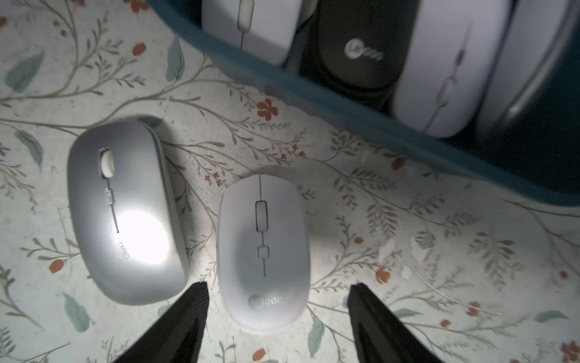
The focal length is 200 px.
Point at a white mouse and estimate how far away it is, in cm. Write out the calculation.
Location: (262, 230)
Edges: (217, 256), (309, 252)
Size in pixels = sqrt((309 - 217)^2 + (256 - 252)^2) = 92 px
True size ≈ 5.5 cm
Distance from the camera = focal length * true size / size in pixels = 200 * 5.5 / 92 = 12.0 cm
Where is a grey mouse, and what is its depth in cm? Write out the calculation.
Location: (124, 212)
Edges: (103, 125), (144, 303)
Size in pixels = sqrt((144 - 103)^2 + (303 - 125)^2) = 183 px
True size ≈ 10.6 cm
Distance from the camera = focal length * true size / size in pixels = 200 * 10.6 / 183 = 11.6 cm
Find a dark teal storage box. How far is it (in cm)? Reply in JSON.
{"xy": [452, 158], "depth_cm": 8.2}
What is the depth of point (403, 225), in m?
0.153
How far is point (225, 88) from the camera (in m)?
0.138
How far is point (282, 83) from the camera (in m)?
0.076
